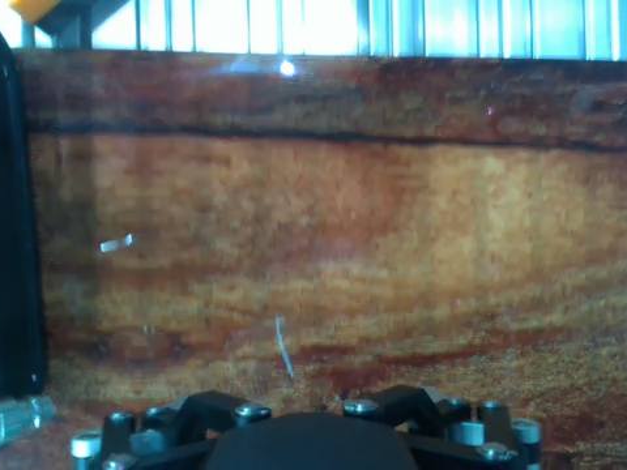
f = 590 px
pixel (192, 64) depth value (inches) ... 17
3D dist pixel (302, 65) to pixel (626, 82) (inches) ... 9
pixel (192, 64) to pixel (308, 94) straight line (inches) ... 3
lens-to-pixel (626, 82) distance (inches) ... 17
depth at pixel (348, 376) (inches) ... 17
pixel (308, 94) depth (inches) ... 17
depth reading for pixel (20, 252) (inches) ... 16
range to pixel (302, 65) (inches) ... 17
